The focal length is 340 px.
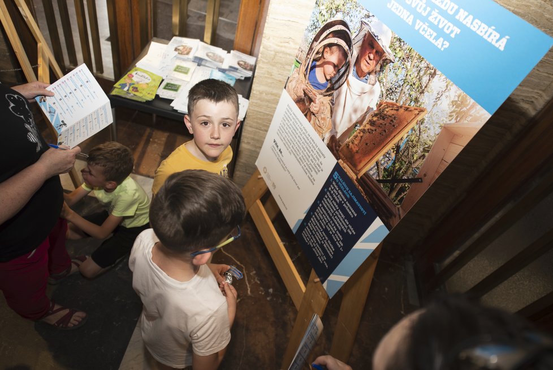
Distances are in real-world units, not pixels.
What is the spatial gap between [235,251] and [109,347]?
110 cm

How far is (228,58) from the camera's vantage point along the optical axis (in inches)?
125

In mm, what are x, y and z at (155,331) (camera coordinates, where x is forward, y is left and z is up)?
(1451, 509, -617)

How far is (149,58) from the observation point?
3096 millimetres

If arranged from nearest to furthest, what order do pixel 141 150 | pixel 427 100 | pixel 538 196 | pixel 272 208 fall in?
pixel 427 100 < pixel 538 196 < pixel 272 208 < pixel 141 150

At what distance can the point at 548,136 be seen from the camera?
183 centimetres

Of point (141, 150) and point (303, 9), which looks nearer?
point (303, 9)

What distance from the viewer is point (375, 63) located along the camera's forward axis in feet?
4.47

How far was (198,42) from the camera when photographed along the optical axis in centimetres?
329

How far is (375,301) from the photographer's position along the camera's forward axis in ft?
9.12

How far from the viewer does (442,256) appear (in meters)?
2.69

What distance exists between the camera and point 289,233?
10.2 feet

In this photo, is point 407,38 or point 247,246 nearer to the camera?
point 407,38

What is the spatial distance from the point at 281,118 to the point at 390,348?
1641 millimetres

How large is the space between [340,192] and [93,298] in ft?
6.04

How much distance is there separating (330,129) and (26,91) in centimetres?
169

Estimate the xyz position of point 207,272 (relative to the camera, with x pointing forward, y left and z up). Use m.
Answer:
(1.38, 0.27, -0.35)

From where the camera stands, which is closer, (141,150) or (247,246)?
(247,246)

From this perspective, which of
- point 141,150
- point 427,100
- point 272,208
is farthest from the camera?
point 141,150

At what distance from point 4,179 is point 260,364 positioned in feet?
5.84

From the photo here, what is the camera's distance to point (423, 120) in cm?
124

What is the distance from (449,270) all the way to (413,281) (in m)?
0.46

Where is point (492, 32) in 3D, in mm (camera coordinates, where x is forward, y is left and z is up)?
(1006, -631, 444)
